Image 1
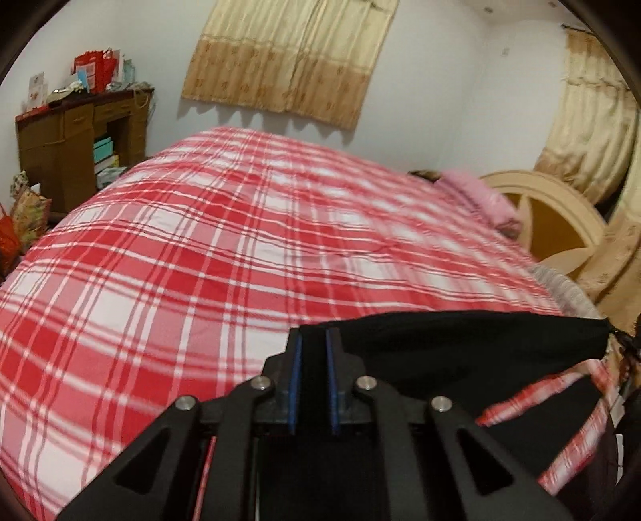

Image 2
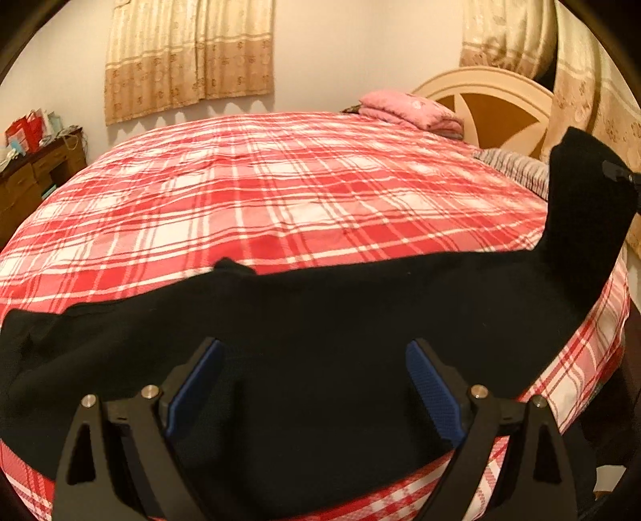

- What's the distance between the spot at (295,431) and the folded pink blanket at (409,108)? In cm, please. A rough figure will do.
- 140 cm.
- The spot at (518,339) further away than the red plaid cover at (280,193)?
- No.
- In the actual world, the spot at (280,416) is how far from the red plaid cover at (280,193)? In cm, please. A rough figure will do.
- 28 cm.
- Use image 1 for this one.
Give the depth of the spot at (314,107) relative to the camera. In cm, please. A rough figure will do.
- 168 cm.
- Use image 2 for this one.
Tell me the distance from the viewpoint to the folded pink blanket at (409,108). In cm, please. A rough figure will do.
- 100 cm.
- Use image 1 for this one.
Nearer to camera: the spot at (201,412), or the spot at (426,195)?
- The spot at (201,412).
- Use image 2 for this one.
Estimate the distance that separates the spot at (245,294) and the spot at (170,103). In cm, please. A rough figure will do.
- 221 cm.
